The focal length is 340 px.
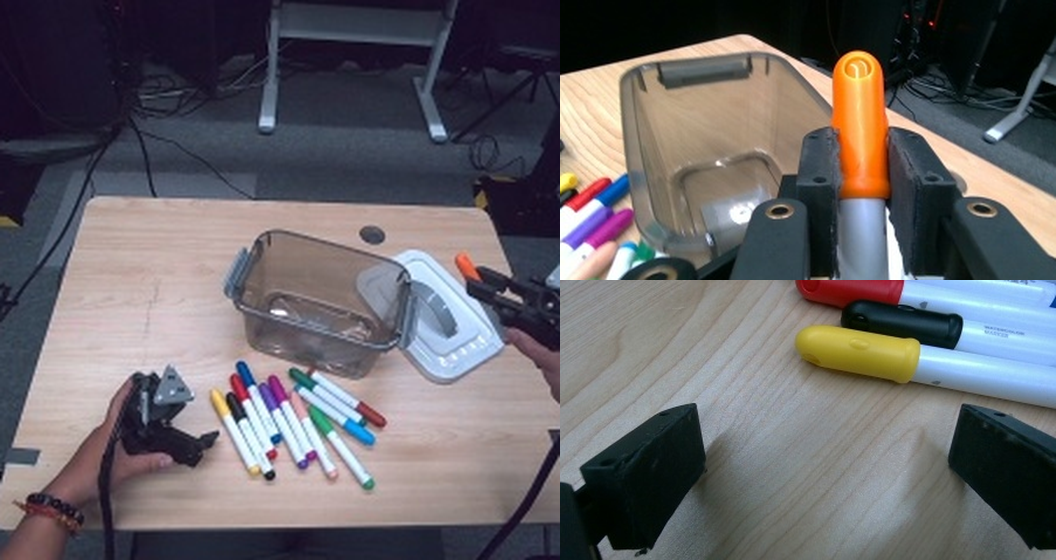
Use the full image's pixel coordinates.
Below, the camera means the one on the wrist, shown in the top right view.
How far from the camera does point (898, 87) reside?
2.006m

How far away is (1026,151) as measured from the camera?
1601 mm

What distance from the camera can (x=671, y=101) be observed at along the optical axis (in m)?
0.373

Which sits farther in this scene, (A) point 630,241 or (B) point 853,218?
(A) point 630,241

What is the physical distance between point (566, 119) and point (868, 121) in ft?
1.649

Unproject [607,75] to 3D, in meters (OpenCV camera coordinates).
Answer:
(-0.326, -0.105, 0.576)

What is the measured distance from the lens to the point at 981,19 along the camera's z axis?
169.3cm

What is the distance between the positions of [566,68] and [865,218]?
4.663ft

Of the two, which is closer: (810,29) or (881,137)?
(881,137)

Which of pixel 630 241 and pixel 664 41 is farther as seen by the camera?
pixel 664 41

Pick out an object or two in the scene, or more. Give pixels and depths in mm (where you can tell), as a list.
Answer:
- orange-capped marker (859, 127): 106 mm
- clear plastic container (714, 155)

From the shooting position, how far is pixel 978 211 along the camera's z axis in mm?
69

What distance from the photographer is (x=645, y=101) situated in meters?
0.348

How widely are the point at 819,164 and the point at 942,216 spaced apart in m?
0.030

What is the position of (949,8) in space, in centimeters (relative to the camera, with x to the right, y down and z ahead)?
(86.6, -80.7, 200.4)

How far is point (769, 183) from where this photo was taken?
0.406m

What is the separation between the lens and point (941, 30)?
2064mm

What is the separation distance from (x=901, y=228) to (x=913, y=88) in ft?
6.812
